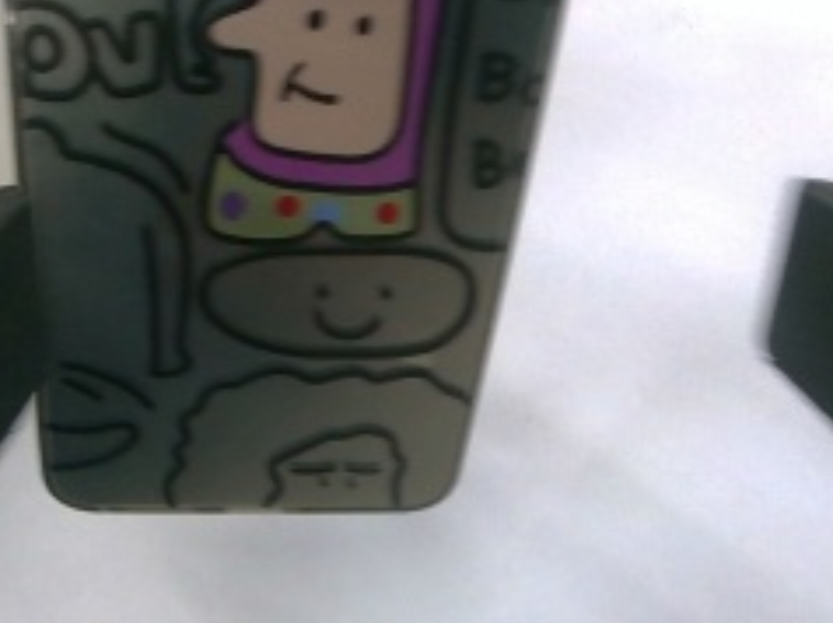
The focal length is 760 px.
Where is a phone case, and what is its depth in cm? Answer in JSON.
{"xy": [278, 89], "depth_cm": 11.0}
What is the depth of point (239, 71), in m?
0.11
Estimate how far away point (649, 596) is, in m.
0.16
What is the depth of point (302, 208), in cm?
11.8
